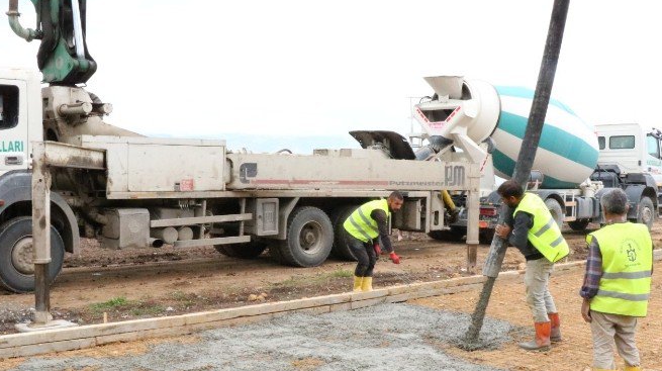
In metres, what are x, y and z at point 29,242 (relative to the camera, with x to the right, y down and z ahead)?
(-3.70, 0.70, 10.15)

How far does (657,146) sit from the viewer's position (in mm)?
20508

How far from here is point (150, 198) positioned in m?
10.8

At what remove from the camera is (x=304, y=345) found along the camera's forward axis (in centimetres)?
709

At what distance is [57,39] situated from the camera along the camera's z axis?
11.5 m

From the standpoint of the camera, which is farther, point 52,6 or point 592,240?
point 52,6

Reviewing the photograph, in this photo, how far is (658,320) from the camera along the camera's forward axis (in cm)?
877

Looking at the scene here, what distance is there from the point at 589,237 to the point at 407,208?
27.2 ft

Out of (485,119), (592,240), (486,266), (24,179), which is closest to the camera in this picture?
(592,240)

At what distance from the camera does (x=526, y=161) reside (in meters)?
7.40

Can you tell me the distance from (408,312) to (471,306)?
2.96 ft

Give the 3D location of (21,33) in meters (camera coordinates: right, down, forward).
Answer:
(-4.26, -2.08, 11.50)

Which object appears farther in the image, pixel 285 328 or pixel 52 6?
pixel 52 6

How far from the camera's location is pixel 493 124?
1536 centimetres

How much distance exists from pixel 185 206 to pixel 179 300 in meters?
1.72

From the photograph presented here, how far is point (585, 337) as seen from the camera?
310 inches

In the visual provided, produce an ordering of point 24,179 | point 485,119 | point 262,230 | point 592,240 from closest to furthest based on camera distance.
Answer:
point 592,240 → point 24,179 → point 262,230 → point 485,119

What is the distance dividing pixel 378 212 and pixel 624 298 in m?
3.96

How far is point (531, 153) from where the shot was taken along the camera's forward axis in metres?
7.35

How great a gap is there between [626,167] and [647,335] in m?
12.7

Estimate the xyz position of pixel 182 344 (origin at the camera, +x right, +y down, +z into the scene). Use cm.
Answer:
(-127, 136, 704)

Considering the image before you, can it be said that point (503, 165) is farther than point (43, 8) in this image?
Yes

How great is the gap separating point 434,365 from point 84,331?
290 cm
